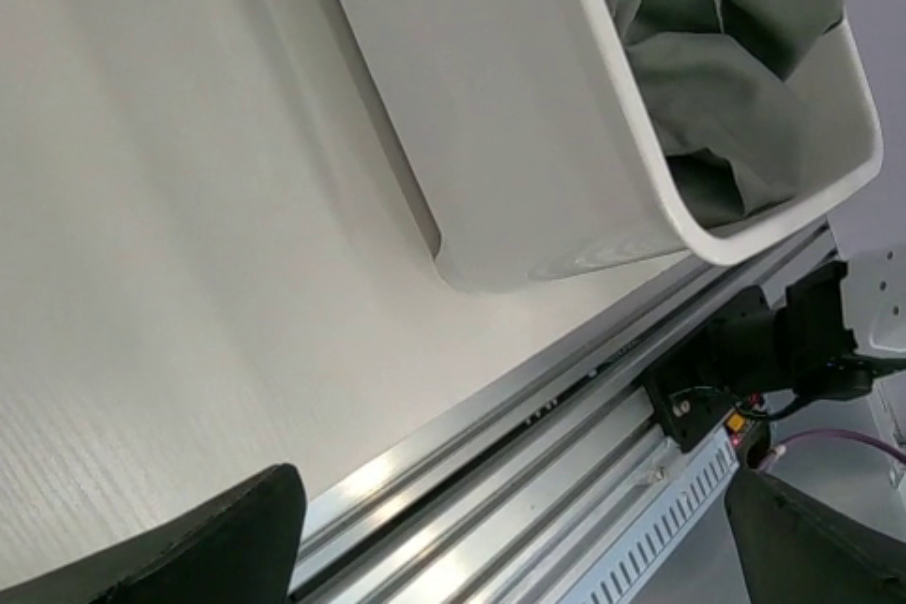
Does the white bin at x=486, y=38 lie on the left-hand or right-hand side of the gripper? Left
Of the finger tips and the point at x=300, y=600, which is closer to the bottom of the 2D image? The point at x=300, y=600
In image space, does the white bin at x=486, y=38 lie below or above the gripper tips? Above
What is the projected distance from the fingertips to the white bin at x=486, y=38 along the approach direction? Approx. 230 millimetres
